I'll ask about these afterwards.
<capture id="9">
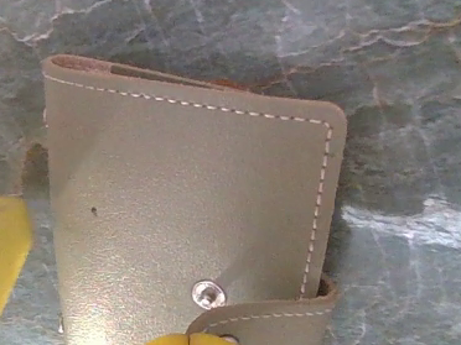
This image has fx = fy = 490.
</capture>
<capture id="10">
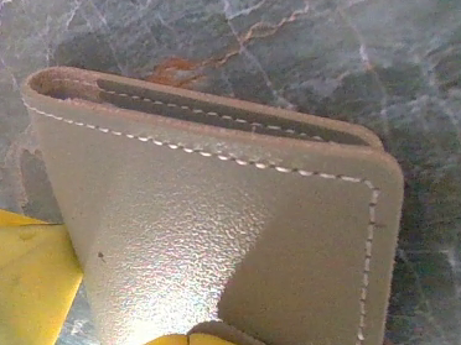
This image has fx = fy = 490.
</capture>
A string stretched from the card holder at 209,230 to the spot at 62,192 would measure 0.041 meters.
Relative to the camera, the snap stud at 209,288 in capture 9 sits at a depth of 0.118 meters.
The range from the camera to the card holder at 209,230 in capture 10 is 0.085 meters.
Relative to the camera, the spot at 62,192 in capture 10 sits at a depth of 0.106 meters.
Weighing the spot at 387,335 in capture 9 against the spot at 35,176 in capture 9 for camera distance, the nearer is the spot at 387,335 in capture 9.
